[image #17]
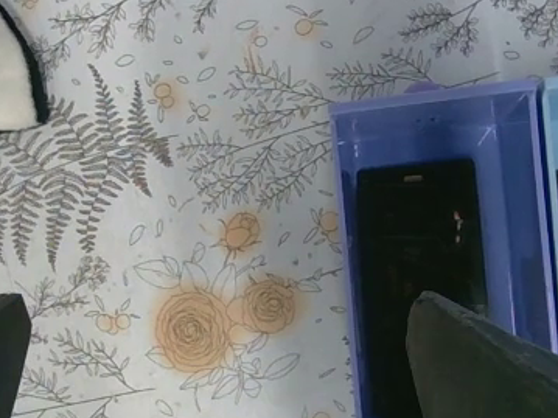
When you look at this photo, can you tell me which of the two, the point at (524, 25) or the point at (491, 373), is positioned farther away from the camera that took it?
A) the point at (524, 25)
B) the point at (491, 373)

A

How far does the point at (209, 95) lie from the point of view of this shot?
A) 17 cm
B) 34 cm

B

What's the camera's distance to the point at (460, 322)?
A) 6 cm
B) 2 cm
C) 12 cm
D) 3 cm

C

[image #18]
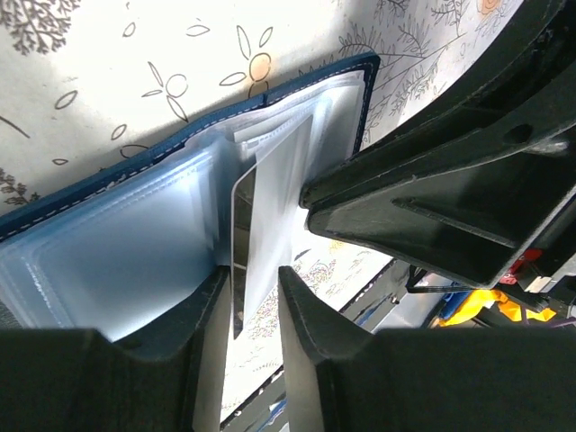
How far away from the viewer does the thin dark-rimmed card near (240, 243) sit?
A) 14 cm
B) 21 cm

A

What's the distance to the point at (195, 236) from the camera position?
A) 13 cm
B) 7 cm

A

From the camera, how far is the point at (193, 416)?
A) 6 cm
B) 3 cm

A

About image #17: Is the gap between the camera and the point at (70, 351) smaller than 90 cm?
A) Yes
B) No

A

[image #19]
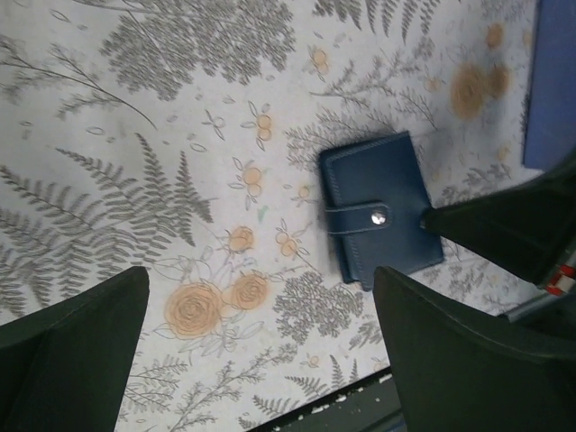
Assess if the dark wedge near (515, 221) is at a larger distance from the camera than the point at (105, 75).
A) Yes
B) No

A

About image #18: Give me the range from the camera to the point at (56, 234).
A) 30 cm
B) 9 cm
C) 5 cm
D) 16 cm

B

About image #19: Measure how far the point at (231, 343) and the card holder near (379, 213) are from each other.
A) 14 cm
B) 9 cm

A

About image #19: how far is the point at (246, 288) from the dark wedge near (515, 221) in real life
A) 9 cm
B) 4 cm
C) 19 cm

C

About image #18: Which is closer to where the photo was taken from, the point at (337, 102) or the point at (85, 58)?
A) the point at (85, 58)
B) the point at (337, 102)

A

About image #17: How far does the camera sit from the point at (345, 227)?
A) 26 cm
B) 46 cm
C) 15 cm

A

